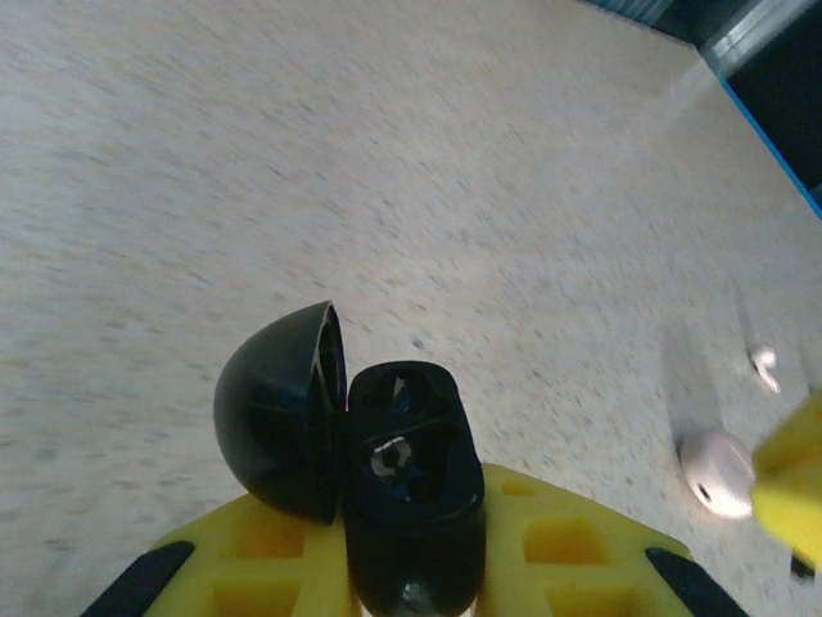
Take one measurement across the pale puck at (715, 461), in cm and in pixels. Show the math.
Actual span ≈ 4.7 cm
Edges: (715, 428), (715, 513)
Apparent span = 513 - 428 = 85 px
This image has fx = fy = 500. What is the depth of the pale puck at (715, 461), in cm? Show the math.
Distance = focal length * actual span / apparent span = 500 * 4.7 / 85 = 27.6 cm
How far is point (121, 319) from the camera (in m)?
0.19
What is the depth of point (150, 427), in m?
0.17
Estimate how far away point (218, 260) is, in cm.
21.7
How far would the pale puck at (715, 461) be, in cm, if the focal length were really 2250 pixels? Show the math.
Distance = focal length * actual span / apparent span = 2250 * 4.7 / 85 = 124.4 cm
